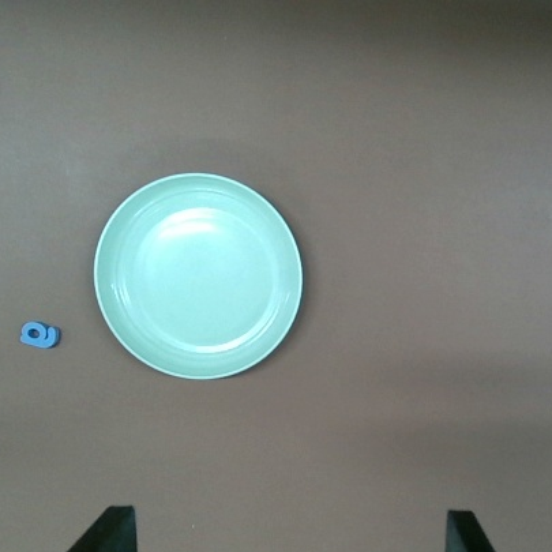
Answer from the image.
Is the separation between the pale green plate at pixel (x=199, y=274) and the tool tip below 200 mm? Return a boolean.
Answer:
false
